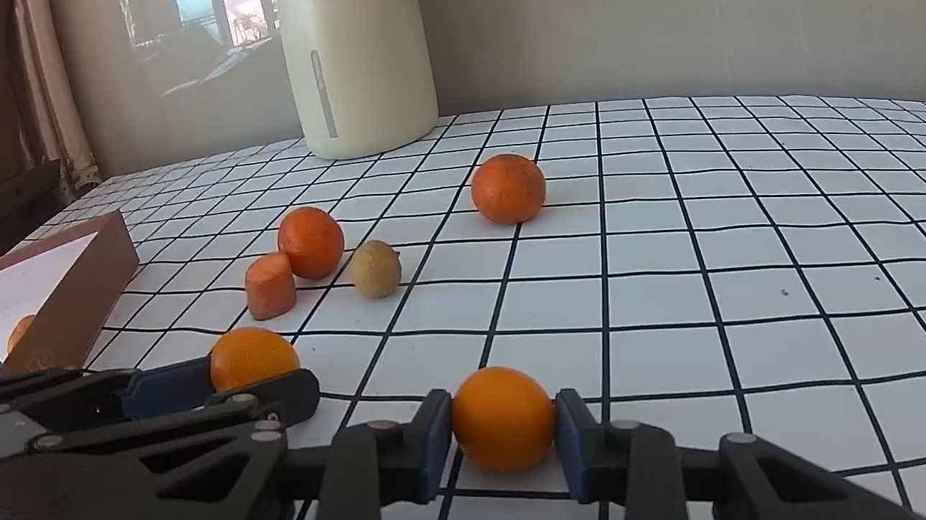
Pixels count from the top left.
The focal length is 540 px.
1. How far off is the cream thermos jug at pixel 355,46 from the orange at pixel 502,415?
37.5 cm
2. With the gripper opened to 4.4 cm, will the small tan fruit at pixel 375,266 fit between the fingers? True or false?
true
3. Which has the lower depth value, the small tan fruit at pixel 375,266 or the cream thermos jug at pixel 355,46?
the small tan fruit
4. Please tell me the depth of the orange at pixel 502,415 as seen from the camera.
13.1 cm
